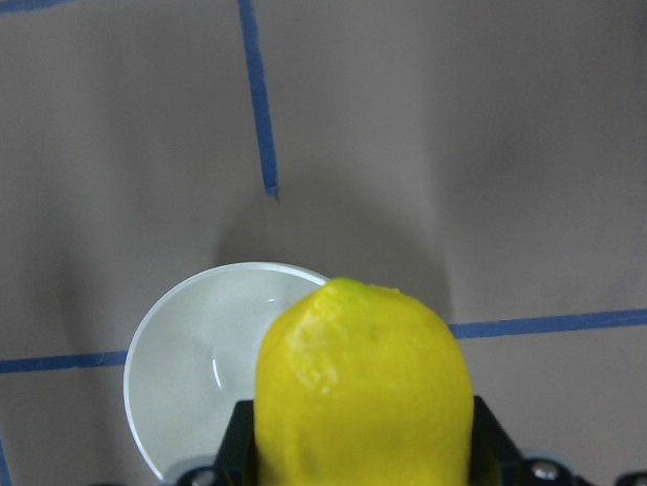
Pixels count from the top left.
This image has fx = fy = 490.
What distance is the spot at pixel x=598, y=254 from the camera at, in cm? 28.8 centimetres.
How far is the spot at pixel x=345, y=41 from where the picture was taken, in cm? 28.5 centimetres.
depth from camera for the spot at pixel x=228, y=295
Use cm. 29.8 centimetres.
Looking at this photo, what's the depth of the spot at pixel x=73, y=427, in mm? 356 millimetres.
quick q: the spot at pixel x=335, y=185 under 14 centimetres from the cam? No.
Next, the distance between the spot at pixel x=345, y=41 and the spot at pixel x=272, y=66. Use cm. 4.5 centimetres.
